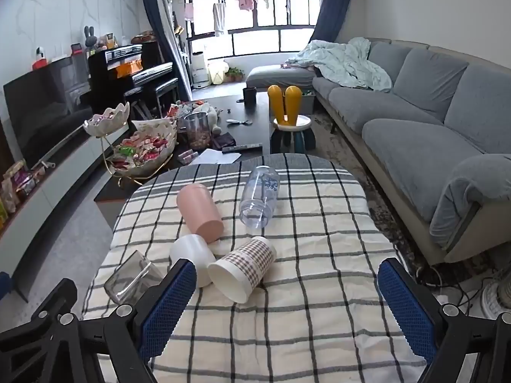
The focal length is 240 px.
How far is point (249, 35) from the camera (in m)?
3.790
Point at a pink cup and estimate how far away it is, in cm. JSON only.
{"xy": [197, 207], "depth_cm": 39.7}
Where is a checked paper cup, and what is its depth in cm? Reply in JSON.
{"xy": [237, 273], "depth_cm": 28.6}
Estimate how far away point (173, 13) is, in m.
2.790
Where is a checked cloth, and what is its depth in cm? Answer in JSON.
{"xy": [316, 350], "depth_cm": 25.5}
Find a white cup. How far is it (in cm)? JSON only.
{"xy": [191, 247], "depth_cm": 32.4}
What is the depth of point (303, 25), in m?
3.755
